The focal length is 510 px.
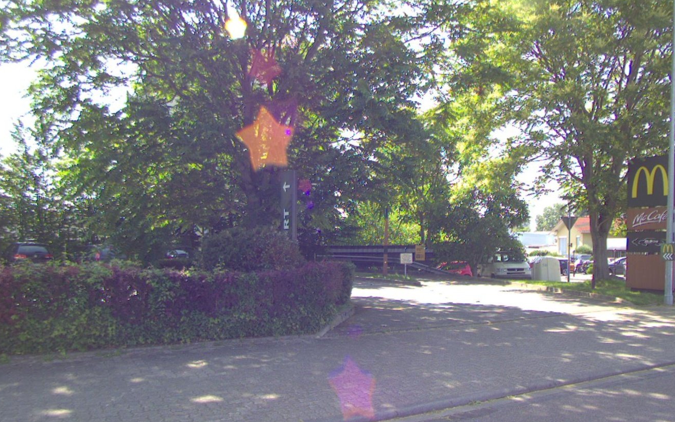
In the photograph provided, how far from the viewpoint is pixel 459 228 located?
26.0 metres

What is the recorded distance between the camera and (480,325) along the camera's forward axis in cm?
980

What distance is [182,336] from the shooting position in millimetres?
7199

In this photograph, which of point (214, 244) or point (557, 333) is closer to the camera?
point (214, 244)

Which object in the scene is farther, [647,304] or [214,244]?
[647,304]

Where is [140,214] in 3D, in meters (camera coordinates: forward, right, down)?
(12.70, -4.96, 0.08)

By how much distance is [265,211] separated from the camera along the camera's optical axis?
11.9 metres

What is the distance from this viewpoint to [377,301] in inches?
530

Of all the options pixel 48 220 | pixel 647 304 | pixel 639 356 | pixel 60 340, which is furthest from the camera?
pixel 48 220

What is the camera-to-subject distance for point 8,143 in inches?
1014

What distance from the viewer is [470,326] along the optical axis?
976 cm

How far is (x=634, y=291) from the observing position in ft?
50.6

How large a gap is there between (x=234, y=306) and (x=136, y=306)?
142 centimetres

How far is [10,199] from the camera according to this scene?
2575 centimetres

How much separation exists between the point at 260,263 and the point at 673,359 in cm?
665

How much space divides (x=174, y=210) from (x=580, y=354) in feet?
31.9

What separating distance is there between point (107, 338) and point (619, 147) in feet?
61.2

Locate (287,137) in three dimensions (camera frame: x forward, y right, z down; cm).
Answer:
(1158, -114, -159)

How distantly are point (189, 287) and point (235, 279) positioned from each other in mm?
705

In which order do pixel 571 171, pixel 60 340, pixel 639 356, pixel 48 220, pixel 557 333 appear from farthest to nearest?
pixel 48 220 > pixel 571 171 > pixel 557 333 > pixel 639 356 > pixel 60 340

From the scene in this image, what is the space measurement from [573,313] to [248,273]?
8.21m

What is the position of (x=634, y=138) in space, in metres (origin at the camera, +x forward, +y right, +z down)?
(16.16, 9.21, -2.15)
